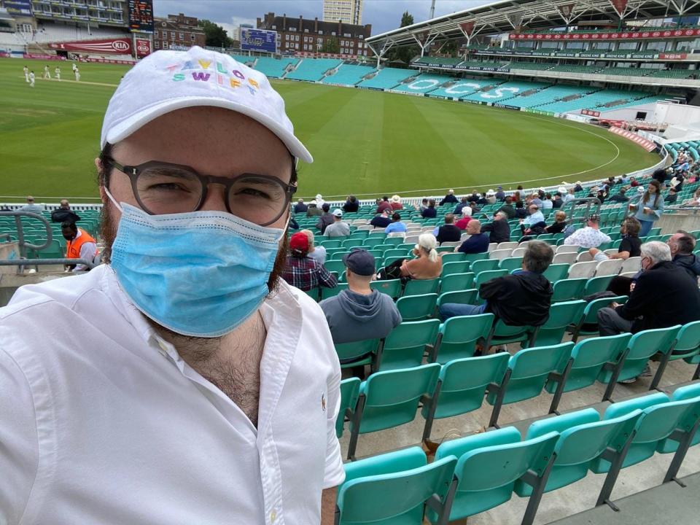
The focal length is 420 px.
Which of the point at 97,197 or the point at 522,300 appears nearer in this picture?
the point at 522,300

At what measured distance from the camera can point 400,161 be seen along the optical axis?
22.7m

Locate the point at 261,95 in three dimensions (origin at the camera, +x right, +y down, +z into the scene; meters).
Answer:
(-0.23, -0.44, 1.11)

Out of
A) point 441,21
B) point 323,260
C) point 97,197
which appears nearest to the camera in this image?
point 323,260

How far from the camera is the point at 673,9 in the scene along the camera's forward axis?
162ft

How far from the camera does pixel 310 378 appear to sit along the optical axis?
4.26 ft

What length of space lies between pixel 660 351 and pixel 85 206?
14729 millimetres

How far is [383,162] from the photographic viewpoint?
22188 millimetres

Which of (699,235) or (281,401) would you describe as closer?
(281,401)

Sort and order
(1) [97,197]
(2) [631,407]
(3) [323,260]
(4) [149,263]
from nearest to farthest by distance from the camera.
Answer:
1. (4) [149,263]
2. (2) [631,407]
3. (3) [323,260]
4. (1) [97,197]

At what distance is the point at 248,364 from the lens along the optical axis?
125cm

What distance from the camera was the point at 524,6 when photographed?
53.0 meters

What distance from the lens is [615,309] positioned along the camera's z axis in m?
4.92

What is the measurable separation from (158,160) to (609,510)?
11.2 feet

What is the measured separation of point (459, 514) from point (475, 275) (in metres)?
4.21

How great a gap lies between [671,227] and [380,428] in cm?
1124

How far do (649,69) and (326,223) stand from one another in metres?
57.7

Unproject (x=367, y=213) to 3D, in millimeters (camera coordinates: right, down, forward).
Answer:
(596, -1713, 14633)

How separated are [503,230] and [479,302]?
3759 mm

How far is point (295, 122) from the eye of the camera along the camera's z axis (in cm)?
2878

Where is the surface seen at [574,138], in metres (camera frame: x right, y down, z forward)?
(18.01, -9.99, 33.78)

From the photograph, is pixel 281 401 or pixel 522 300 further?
pixel 522 300

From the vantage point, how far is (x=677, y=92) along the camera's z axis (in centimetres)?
4706
